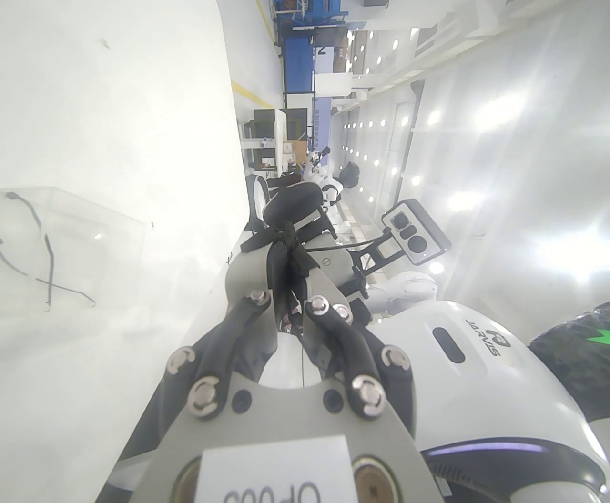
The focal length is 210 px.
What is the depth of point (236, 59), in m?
2.446
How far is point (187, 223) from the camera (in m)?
0.404
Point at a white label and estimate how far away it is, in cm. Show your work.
Position in the image: (310, 470)
Opposite edges: (200, 469), (351, 469)
Apparent size = 351 − 200 = 151 px
True size ≈ 3.4 cm
Depth = focal length × true size / apparent size = 210 × 3.4 / 151 = 4.7 cm
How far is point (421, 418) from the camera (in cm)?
33.1
